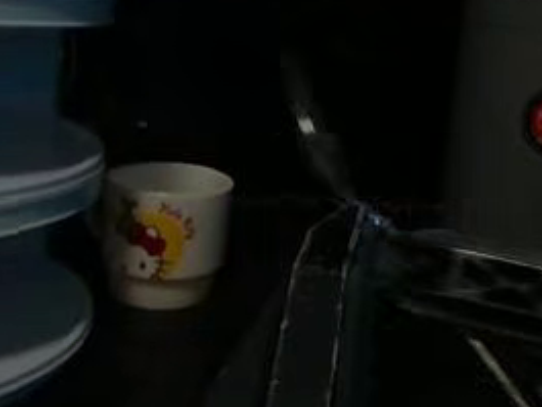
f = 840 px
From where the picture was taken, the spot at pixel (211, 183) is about 61.5cm away.
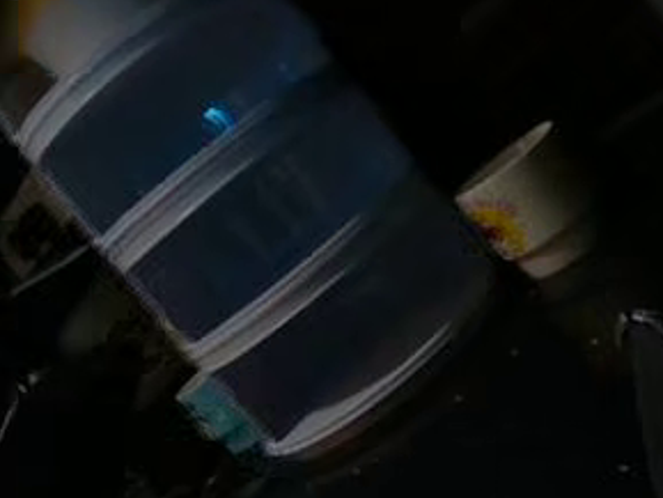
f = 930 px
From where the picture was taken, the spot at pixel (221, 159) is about 63.3cm away.
